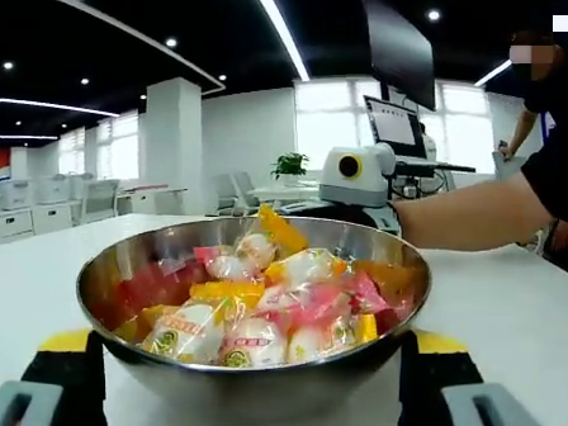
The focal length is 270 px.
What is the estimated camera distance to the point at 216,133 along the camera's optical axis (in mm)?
4987

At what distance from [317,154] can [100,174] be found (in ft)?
15.761

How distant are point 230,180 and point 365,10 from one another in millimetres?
2524

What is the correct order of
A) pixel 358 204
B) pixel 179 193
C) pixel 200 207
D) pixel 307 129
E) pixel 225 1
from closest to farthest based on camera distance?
pixel 358 204 < pixel 225 1 < pixel 179 193 < pixel 200 207 < pixel 307 129

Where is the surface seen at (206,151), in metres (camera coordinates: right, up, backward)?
(-1.531, 1.222, -5.047)

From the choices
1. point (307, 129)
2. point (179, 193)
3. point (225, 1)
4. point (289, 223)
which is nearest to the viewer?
point (289, 223)

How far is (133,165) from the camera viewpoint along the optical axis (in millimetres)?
4847

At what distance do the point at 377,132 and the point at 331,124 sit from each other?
13.274 ft

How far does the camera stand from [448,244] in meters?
0.328

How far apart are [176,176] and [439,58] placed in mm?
4813

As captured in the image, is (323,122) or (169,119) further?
(323,122)

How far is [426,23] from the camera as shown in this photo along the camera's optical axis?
2.520 m

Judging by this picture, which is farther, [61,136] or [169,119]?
[61,136]

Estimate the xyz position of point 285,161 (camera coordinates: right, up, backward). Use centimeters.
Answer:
(2.5, 55.4, -286.5)

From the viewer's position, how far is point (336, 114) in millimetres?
4606

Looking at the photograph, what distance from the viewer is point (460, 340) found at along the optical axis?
0.174 metres

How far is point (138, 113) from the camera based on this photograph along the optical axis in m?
4.749

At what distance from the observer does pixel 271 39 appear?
3201mm

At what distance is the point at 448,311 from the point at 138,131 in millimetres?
5823

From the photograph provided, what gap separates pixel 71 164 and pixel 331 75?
252.97 inches

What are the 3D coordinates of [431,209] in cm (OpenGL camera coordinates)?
(20.7, 0.3, -33.3)

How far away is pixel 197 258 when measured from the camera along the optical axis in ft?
0.717

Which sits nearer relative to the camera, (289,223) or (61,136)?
(289,223)
